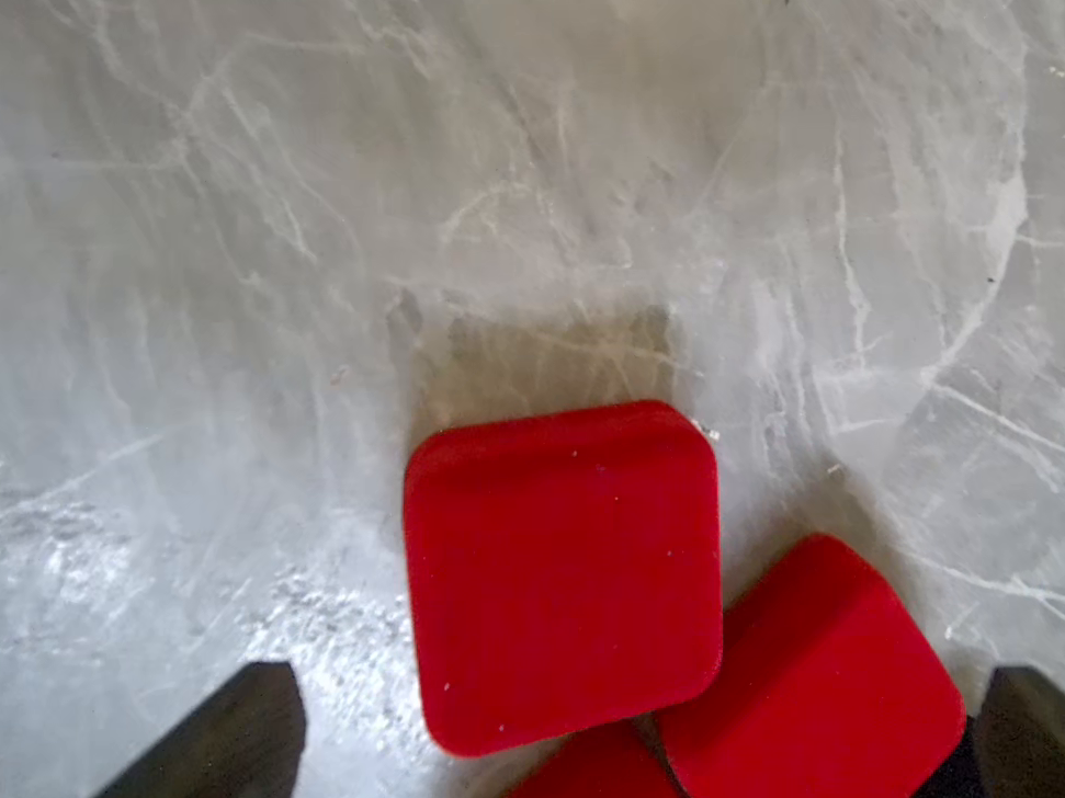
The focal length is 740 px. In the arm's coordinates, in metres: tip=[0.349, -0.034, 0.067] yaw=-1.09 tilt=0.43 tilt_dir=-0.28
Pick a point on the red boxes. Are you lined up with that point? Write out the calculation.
Red boxes: at (558, 576)
Spot straight below the gripper: (560, 550)
Gap right in the picture ≈ 0.000 m
Gap up in the picture ≈ -0.004 m
Picture right, in the arm's axes = (cos(yaw), sin(yaw)) = (cos(-1.09), sin(-1.09)) = (0.462, -0.887)
Picture up, in the arm's axes = (-sin(yaw), cos(yaw)) = (0.887, 0.462)
Move = gap right · picture right + gap up · picture up = 0.000 · (0.462, -0.887) + (-0.004) · (0.887, 0.462) = (-0.004, -0.002) m
New position = tip + move = (0.349, -0.034) + (-0.004, -0.002) = (0.345, -0.036) m
Distance to move = √((-0.004)² + (-0.002)²) = 0.004 m
Lined up (within 0.02 m)? 0.004 < 0.02, so yes
